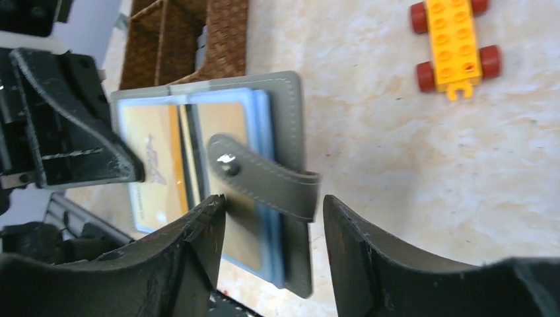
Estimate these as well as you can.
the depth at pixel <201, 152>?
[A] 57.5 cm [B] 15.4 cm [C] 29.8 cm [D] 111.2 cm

B

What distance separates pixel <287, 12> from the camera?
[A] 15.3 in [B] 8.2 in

A

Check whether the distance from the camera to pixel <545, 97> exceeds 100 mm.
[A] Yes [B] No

A

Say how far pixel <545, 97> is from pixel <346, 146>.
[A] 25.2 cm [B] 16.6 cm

B

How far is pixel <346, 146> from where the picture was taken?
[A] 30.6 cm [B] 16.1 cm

A

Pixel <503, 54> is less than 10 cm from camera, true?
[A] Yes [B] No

B

